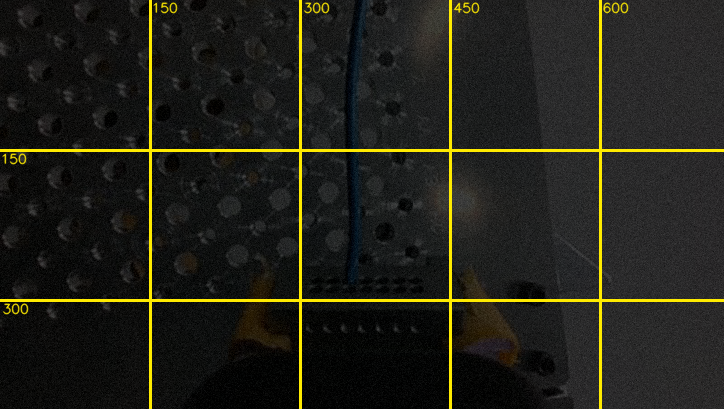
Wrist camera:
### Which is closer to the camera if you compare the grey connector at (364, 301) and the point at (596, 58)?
grey connector at (364, 301)

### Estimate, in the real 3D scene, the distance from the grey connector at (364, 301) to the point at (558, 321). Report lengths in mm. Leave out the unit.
153

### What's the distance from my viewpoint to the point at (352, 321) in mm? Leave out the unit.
108

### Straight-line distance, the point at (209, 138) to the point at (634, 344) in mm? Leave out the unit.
217

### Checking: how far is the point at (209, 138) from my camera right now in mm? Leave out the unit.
213

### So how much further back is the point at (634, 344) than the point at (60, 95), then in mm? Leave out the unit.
57

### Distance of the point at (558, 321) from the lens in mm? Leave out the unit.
234

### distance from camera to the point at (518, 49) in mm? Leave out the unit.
229

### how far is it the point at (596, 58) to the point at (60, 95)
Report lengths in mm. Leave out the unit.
229

